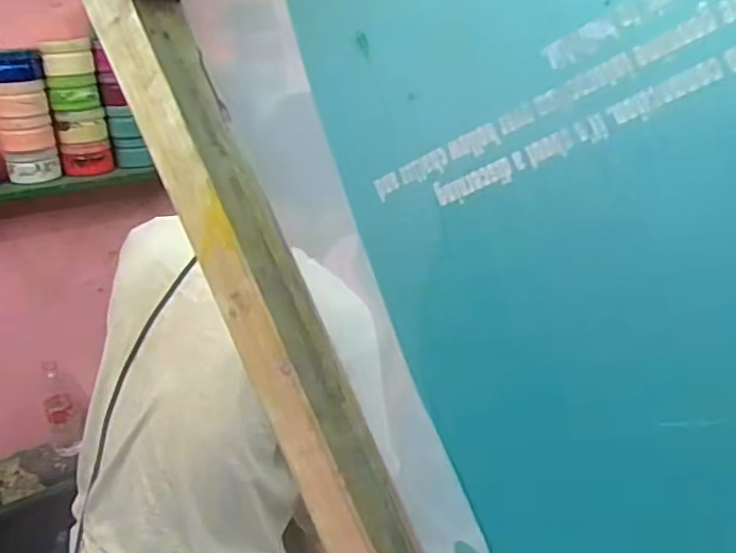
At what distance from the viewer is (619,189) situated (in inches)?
10.27

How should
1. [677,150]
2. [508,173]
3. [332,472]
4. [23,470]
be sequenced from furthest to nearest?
[23,470] > [332,472] > [508,173] > [677,150]

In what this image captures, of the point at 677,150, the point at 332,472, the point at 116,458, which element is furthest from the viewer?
the point at 116,458

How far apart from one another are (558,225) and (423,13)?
0.106 metres

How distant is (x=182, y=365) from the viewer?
748mm

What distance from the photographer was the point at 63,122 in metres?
1.150

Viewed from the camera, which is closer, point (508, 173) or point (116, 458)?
point (508, 173)

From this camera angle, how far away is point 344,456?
31.3 centimetres

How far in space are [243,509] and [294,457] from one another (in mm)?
497

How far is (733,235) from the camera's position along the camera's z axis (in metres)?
0.253

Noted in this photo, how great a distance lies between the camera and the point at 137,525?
75.6 cm

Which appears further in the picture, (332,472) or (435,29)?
(332,472)

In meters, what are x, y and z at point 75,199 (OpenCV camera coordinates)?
(-0.621, -0.164, 1.330)

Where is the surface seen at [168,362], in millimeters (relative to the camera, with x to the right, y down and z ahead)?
(-238, 102, 752)

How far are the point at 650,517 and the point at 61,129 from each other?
1161 millimetres

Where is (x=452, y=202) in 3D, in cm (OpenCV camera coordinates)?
(3.7, -3.2, 28.8)

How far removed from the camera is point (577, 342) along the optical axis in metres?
0.280

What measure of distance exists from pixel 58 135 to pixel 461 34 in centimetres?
106.9

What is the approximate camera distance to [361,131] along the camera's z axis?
30.0 cm

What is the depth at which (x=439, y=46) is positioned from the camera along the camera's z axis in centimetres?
27.7

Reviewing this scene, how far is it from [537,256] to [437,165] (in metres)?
0.058

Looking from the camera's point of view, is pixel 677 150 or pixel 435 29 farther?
pixel 435 29

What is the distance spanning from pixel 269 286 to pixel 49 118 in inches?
39.81
